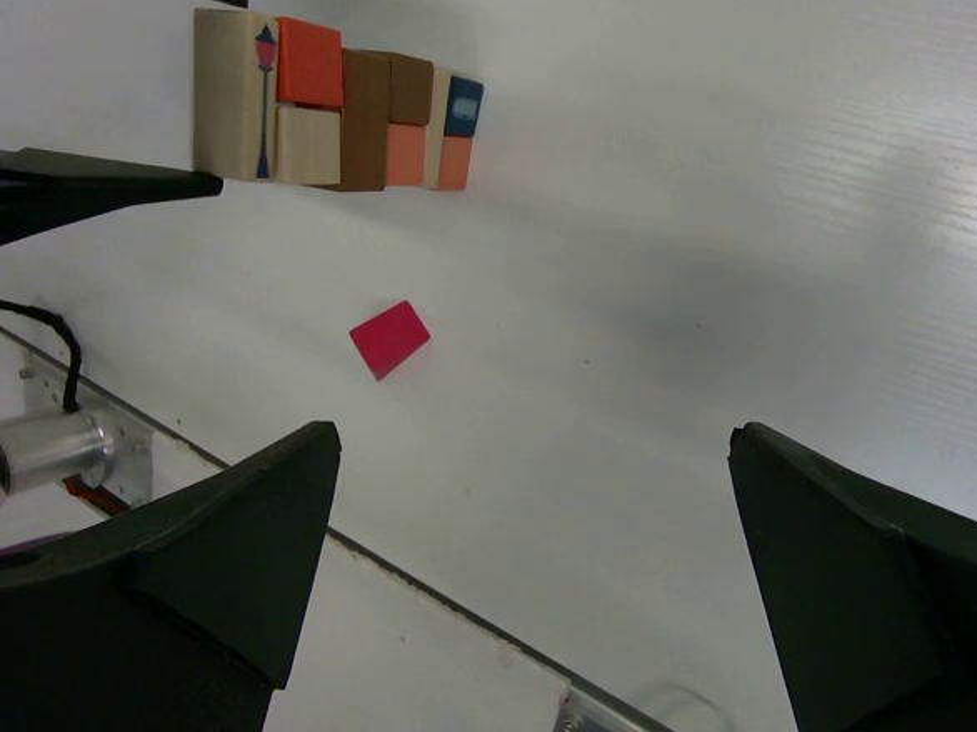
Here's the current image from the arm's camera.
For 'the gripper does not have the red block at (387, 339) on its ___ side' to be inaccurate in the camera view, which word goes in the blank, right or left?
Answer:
left
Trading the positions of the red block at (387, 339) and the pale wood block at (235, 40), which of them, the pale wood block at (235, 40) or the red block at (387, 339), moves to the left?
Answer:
the red block
